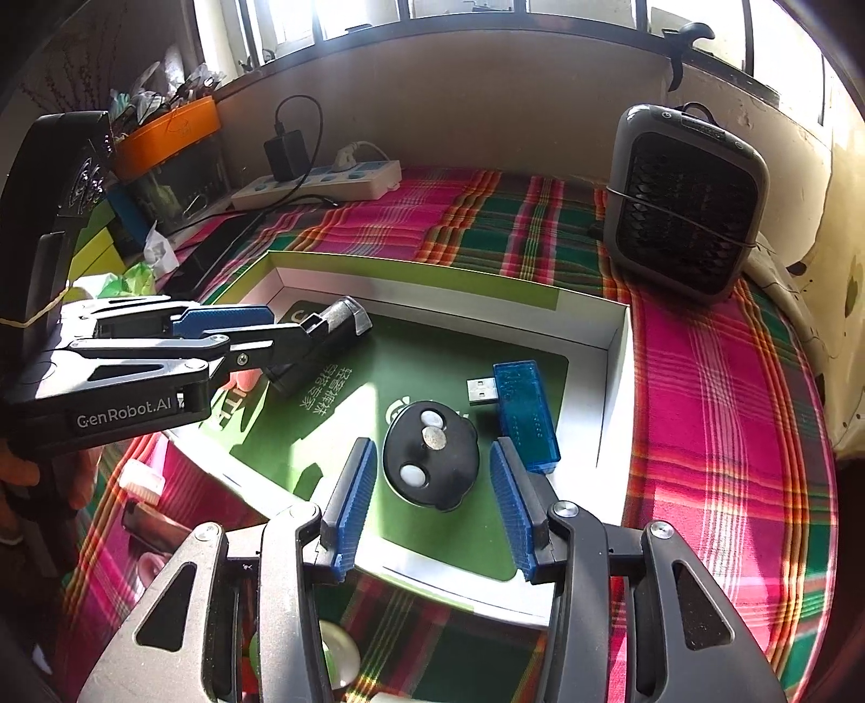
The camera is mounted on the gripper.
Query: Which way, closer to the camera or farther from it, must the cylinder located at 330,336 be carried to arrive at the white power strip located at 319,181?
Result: farther
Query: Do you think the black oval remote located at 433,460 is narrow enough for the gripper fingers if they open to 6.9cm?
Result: yes
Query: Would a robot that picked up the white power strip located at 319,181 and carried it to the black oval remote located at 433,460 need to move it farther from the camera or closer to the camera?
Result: closer
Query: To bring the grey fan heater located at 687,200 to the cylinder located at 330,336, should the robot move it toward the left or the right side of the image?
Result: left
